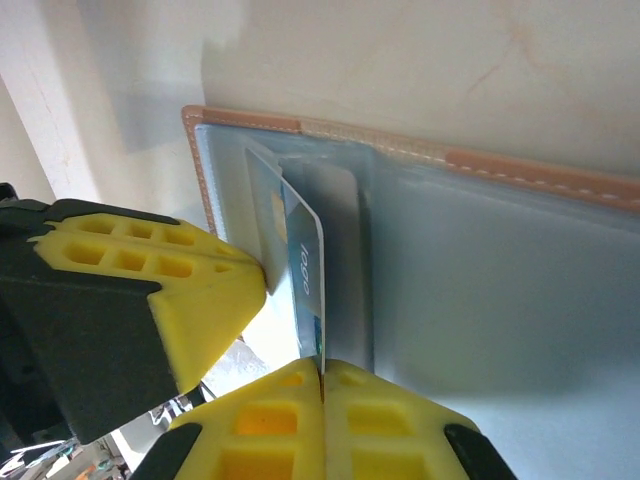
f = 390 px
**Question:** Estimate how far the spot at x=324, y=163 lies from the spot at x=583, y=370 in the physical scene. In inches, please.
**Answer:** 2.6 in

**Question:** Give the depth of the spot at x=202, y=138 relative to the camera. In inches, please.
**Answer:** 5.3 in

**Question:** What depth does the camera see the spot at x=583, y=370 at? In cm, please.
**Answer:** 7.0 cm

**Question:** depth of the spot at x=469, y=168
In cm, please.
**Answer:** 7.2 cm

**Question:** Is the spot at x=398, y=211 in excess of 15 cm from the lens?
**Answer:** no

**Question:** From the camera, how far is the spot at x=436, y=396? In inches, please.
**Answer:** 4.0 in

